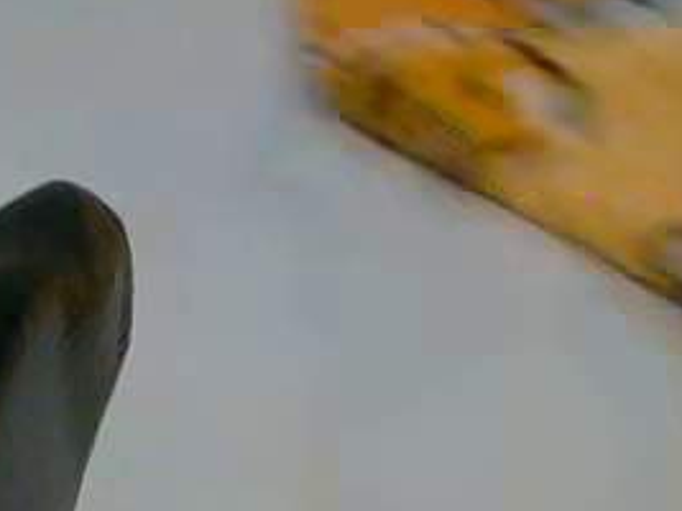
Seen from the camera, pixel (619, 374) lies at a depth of 31.5 centimeters.
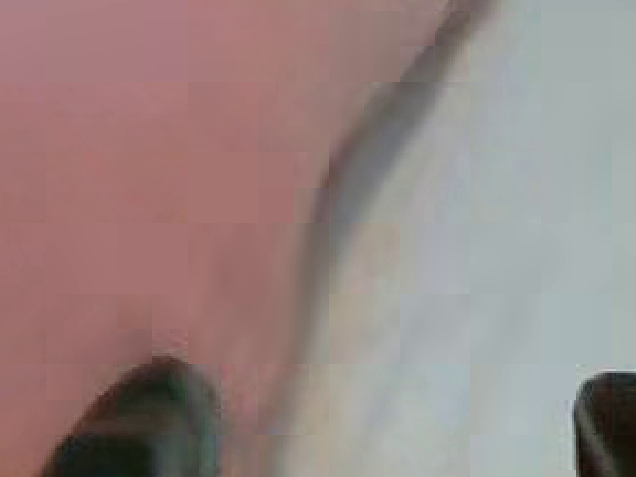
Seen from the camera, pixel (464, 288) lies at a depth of 23.9 centimeters.
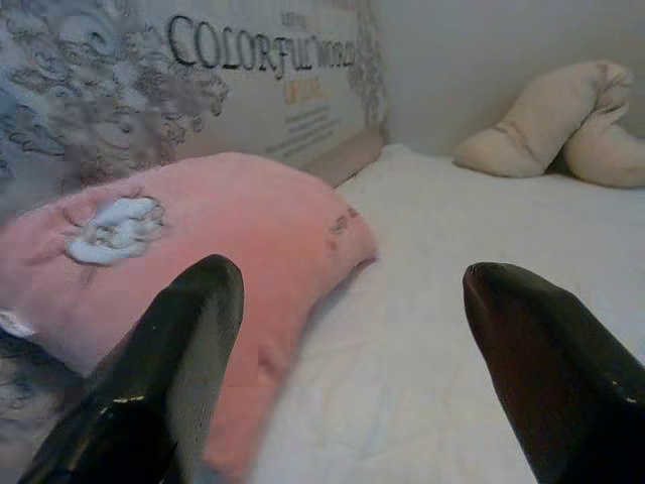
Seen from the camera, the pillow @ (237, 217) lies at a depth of 38.9 centimeters.
